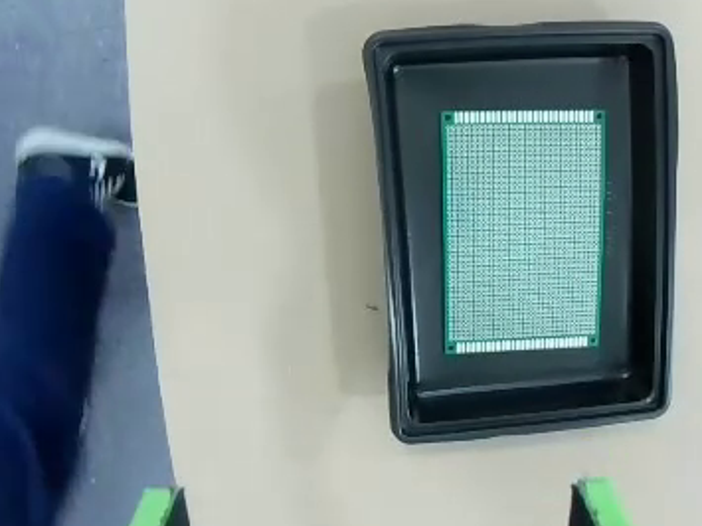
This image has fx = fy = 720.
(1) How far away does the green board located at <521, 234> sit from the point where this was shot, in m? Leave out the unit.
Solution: 0.34
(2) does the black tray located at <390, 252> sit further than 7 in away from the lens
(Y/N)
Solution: Y
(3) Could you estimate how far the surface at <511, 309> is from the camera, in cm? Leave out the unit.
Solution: 35
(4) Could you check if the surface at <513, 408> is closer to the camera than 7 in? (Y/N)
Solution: N
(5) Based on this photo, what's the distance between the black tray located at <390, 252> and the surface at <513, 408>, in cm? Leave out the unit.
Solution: 10
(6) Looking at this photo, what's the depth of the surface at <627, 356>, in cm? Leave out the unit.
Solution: 35
